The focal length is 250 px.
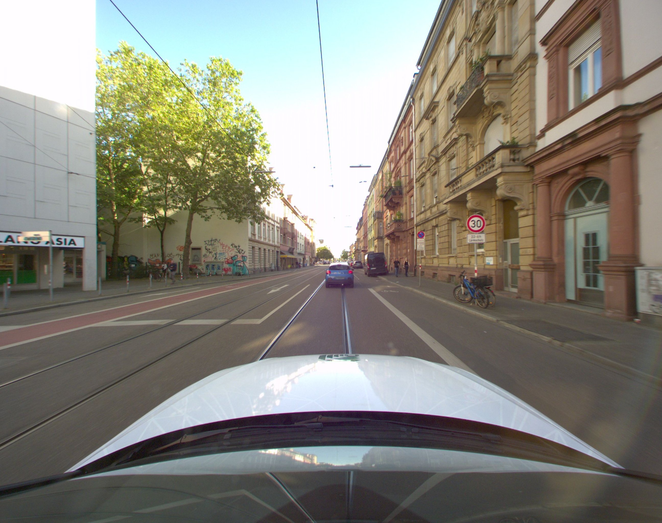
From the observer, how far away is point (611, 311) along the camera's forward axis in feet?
19.4

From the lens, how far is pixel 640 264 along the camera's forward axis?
563 cm

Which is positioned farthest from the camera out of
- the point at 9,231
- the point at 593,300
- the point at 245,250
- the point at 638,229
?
the point at 245,250

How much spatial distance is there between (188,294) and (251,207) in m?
13.0

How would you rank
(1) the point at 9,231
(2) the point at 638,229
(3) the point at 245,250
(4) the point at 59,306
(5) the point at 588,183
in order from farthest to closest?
(3) the point at 245,250 > (1) the point at 9,231 > (4) the point at 59,306 > (5) the point at 588,183 > (2) the point at 638,229

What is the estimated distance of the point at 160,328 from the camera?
5926 mm

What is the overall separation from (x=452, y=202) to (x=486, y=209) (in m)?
2.30

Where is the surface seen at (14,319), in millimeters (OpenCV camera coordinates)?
(-10180, 1876, 7858)

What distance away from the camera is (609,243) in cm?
598

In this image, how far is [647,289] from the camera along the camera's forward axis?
16.9 ft

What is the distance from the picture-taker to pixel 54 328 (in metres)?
6.36

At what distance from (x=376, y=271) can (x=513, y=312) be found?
63.4 ft

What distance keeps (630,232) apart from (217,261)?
105 ft

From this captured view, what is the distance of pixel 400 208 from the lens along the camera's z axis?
2775 cm

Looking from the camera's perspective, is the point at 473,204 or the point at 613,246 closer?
the point at 613,246

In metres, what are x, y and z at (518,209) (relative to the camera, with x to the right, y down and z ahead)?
(6.65, -1.83, 9.00)

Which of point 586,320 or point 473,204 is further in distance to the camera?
point 473,204

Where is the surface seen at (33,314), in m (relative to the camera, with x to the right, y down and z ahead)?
(-10.90, 1.94, 8.93)

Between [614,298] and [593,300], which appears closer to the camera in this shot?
[614,298]

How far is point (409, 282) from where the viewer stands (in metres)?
17.0

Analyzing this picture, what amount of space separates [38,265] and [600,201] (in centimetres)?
2734

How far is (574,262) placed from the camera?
750 centimetres

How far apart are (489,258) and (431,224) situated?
7.70m
